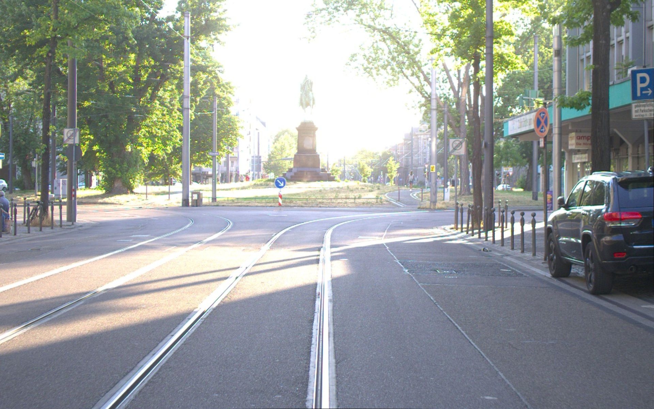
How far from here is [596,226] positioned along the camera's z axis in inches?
681

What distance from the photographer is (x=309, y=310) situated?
1423 cm

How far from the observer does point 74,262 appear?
2199 centimetres

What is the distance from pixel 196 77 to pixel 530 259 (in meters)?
56.9

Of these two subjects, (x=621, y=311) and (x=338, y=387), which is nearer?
(x=338, y=387)

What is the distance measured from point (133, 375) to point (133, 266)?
11.8 metres

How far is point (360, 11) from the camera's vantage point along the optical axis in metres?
79.3

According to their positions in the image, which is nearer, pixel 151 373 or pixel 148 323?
pixel 151 373

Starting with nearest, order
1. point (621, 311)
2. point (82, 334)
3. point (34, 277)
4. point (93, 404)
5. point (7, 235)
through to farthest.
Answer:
point (93, 404) < point (82, 334) < point (621, 311) < point (34, 277) < point (7, 235)

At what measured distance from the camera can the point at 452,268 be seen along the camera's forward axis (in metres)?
21.2

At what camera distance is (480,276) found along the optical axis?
19794 mm

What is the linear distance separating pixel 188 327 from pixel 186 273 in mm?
7258

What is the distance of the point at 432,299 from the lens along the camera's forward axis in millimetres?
15651

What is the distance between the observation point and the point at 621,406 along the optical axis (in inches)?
329

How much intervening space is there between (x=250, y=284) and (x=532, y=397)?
959cm

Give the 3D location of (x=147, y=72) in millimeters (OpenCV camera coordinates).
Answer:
(-12097, -8625, 79523)

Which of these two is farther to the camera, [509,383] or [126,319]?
[126,319]

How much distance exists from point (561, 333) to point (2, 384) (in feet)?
20.0

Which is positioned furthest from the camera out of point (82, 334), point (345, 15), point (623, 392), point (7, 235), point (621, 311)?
point (345, 15)

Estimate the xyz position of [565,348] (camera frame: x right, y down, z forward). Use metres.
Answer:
(2.31, 1.41, 11.22)

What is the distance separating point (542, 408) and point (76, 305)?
25.9 feet

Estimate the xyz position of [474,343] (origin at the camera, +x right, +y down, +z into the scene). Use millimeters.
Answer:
(1451, 1378, 11307)

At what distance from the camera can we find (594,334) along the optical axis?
12.3 metres
